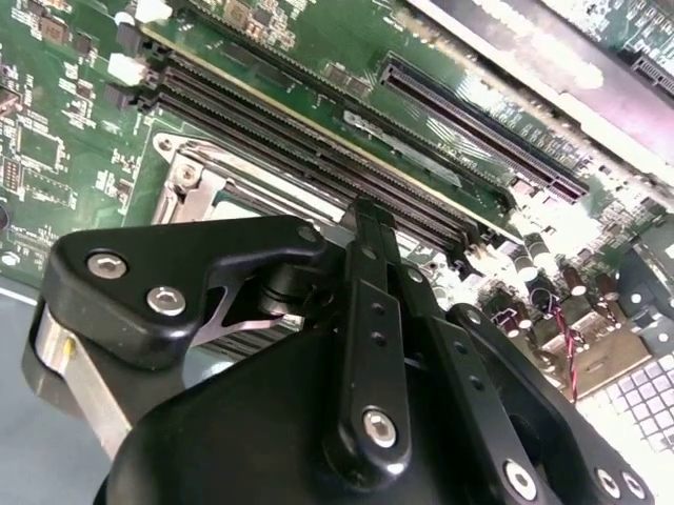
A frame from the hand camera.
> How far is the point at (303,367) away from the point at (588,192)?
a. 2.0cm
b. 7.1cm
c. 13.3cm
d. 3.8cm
c
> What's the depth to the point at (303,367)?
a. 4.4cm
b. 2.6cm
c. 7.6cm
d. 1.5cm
c
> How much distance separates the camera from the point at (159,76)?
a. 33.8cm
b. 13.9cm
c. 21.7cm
b
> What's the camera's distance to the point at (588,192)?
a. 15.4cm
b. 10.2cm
a
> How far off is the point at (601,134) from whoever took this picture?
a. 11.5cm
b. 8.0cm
b
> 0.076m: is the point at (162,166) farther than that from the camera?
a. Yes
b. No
a
